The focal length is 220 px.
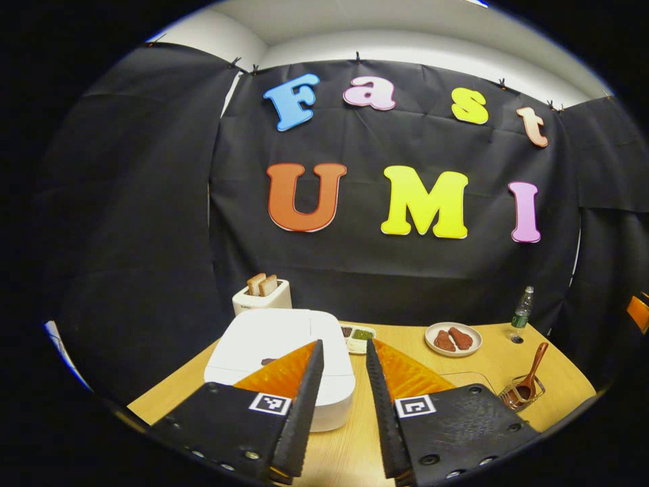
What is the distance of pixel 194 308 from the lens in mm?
764

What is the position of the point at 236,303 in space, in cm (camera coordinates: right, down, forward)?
(-25.0, 18.4, 54.8)

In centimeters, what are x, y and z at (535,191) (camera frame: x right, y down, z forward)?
(85.6, -26.2, 55.3)

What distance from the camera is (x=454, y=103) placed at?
2.027 ft

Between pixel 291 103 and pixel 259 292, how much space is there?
0.883 m

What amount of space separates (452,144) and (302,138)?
602mm

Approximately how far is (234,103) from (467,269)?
4.472 ft

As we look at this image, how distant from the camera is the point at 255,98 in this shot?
30.83 inches

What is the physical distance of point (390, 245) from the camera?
2.509 ft

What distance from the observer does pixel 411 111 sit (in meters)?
0.686

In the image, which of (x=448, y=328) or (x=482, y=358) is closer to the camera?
(x=482, y=358)

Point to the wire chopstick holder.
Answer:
(522, 393)

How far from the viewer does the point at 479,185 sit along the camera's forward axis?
2.159ft

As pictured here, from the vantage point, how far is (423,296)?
29.63 inches

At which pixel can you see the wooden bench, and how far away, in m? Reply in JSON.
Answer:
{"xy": [486, 368], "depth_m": 0.357}

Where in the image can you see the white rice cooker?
[276,336]

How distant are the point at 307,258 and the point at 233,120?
815mm

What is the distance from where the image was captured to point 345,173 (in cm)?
77.9

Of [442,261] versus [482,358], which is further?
[442,261]
